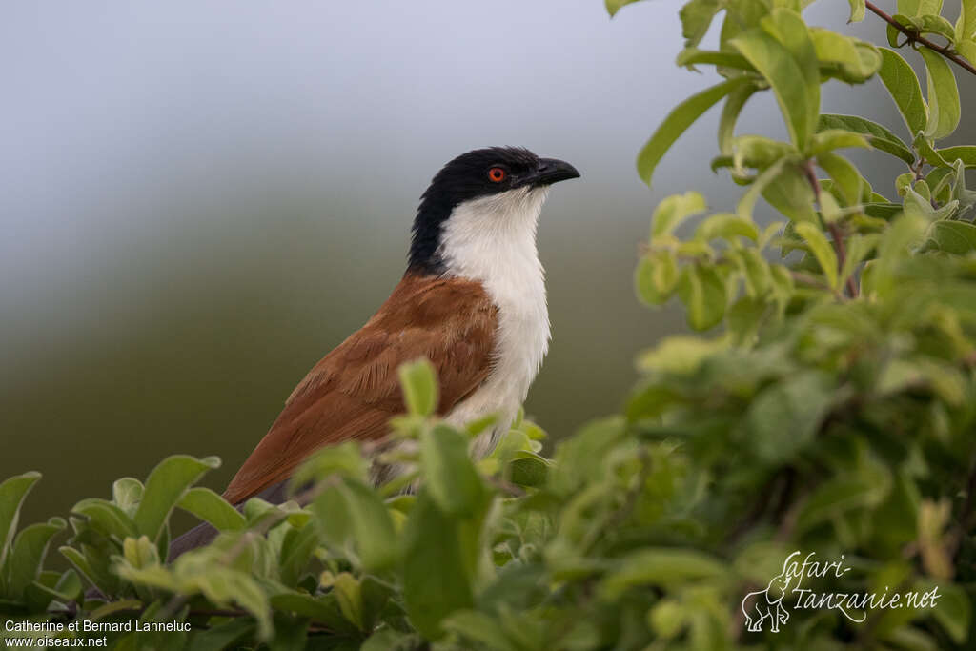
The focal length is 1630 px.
<question>What's the distance to the bird from the camera position?</question>
<answer>72.8 cm</answer>
